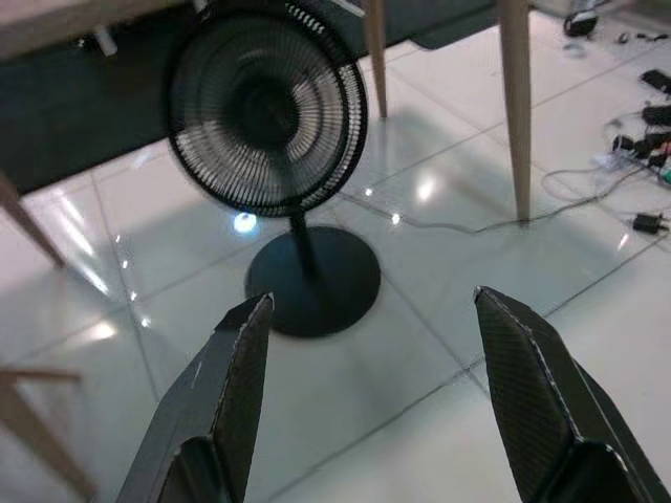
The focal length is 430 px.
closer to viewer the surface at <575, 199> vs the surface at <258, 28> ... The surface at <258, 28>.
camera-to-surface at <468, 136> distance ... 121.9cm.
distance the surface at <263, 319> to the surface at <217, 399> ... 3.4cm.
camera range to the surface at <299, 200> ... 69.0cm.
